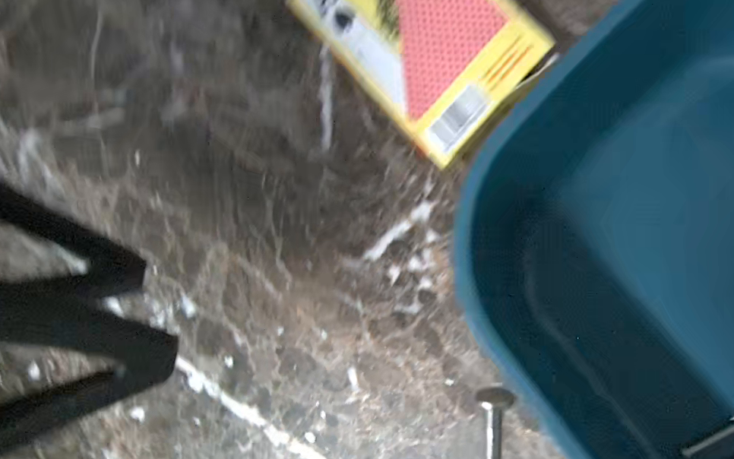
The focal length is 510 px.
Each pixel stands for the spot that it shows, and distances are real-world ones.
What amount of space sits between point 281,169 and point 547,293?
0.142 meters

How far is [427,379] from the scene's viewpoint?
0.727ft

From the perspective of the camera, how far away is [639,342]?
18.4 cm

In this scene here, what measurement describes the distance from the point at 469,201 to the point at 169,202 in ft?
0.615

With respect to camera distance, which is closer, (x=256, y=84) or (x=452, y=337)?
(x=452, y=337)

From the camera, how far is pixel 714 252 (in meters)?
0.178

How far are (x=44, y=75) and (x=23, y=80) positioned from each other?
1.4cm

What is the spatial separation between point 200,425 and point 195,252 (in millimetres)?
80

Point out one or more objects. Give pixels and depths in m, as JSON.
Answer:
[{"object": "teal box", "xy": [549, 191], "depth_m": 0.201}, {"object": "worktop", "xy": [202, 436], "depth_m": 0.263}]

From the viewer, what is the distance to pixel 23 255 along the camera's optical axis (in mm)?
328

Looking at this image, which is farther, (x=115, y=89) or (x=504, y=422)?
(x=115, y=89)

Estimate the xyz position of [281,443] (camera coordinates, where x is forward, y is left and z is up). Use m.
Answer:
(0.245, 0.038, -0.094)

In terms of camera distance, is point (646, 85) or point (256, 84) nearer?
point (646, 85)

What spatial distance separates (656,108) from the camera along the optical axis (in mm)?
194

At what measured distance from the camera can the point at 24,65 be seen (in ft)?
1.154

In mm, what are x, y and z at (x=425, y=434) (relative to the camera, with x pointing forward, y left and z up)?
(217, -26, -84)

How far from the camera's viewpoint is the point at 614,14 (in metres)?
0.150

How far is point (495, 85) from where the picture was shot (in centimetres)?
21.3
